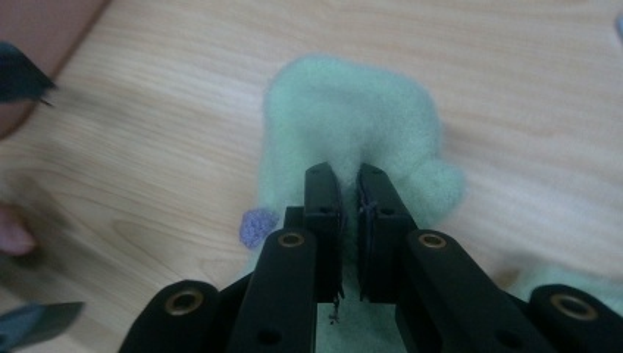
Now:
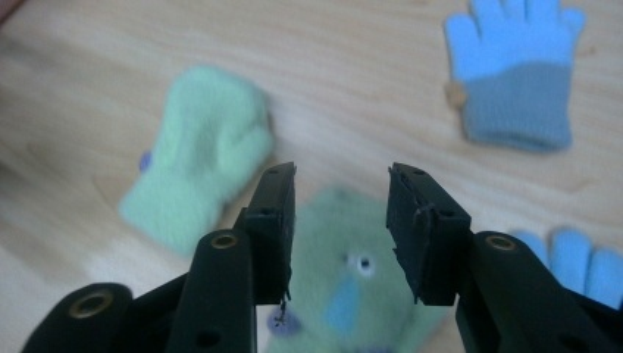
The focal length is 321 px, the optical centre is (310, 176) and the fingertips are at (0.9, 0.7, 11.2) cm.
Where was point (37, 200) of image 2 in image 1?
[134, 294]
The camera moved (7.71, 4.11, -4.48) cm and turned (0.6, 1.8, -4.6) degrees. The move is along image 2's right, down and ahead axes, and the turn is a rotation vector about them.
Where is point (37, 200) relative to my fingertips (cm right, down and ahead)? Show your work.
Same point in image 1: (134, 294)
Lens distortion: small
With the camera's turn undone = (134, 294) rotated by (-0.6, -1.8, 4.6) degrees = (111, 285)
Parallax in y = 285 - 200 = 85 px
Pixels from centre = 285 - 176 = 109 px
Depth = (focal length * move down - pixels from centre * move ahead) / parallax = (321 * 4.11 - 109 * (-4.48)) / 85 = (1319.31 - (-488.32)) / 85 = 1807.63 / 85 = 21.3 cm
Right of the camera ~ -18.4 cm
Down from the camera ~ 1.7 cm
From the fingertips = (right, down, depth) - fingertips = (-18.4, 1.7, 21.3) - (0.9, 0.7, 11.2) = (-19.3, 1.0, 10.1) cm
Between the fingers? no
